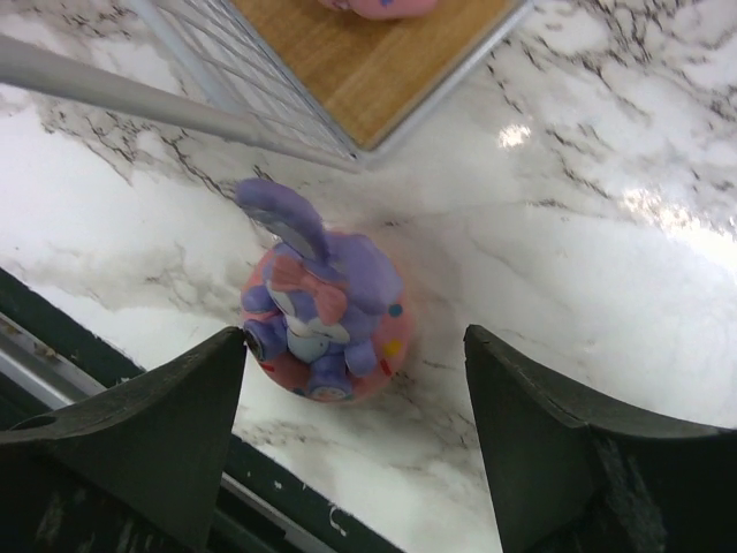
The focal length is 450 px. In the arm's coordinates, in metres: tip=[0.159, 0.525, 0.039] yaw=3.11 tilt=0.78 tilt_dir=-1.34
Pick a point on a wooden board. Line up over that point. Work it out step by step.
Wooden board: pixel (370, 72)
Going straight down, the gripper lands at: (353, 338)
Offset right in the picture: about 0.005 m
Offset up in the picture: about 0.085 m
Picture right, in the arm's axes = (cos(yaw), sin(yaw)) = (cos(3.11), sin(3.11)) = (-1.000, 0.032)
Picture up, in the arm's axes = (-sin(yaw), cos(yaw)) = (-0.032, -1.000)
Move = offset right * picture right + offset up * picture up = 0.005 * (-1.000, 0.032) + 0.085 * (-0.032, -1.000) = (-0.008, -0.085) m
Goal = tip + move = (0.159, 0.525) + (-0.008, -0.085) = (0.151, 0.440) m
Distance to move = sqrt((-0.008)^2 + (-0.085)^2) = 0.085 m
Lined up before moving (within 0.02 m)? 0.085 >= 0.02, so no
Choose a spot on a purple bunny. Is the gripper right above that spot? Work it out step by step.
Purple bunny: pixel (331, 285)
Going straight down, the gripper lands at: (353, 338)
Offset right in the picture: about 0.001 m
Offset up in the picture: about 0.021 m
Picture right, in the arm's axes = (cos(yaw), sin(yaw)) = (cos(3.11), sin(3.11)) = (-1.000, 0.032)
Picture up, in the arm's axes = (-sin(yaw), cos(yaw)) = (-0.032, -1.000)
Move = offset right * picture right + offset up * picture up = 0.001 * (-1.000, 0.032) + 0.021 * (-0.032, -1.000) = (-0.002, -0.021) m
Goal = tip + move = (0.159, 0.525) + (-0.002, -0.021) = (0.157, 0.504) m
Distance to move = sqrt((-0.002)^2 + (-0.021)^2) = 0.021 m
Lined up (within 0.02 m)? 0.021 >= 0.02, so no
